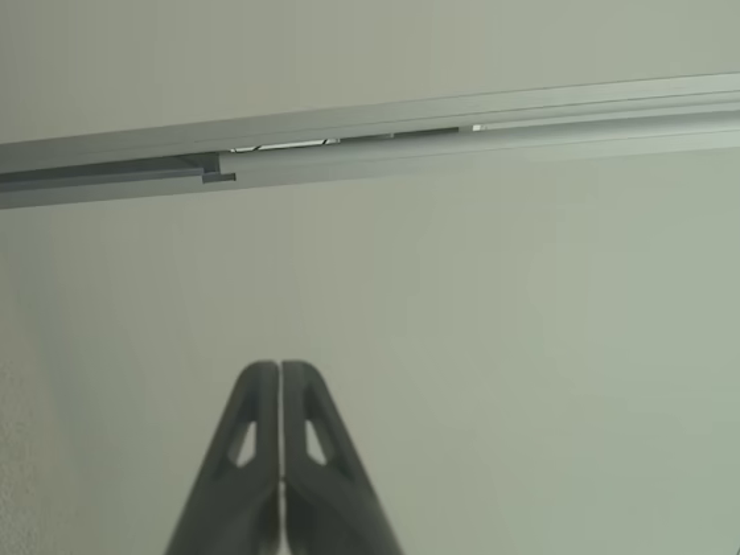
Between point (x=242, y=120) and point (x=579, y=312), the one that lies farther from the camera is point (x=579, y=312).
Measured from the camera, point (x=27, y=169) is 61.5 cm away.
The segment joining point (x=242, y=120) and point (x=345, y=35) has a length of 12.3 cm.
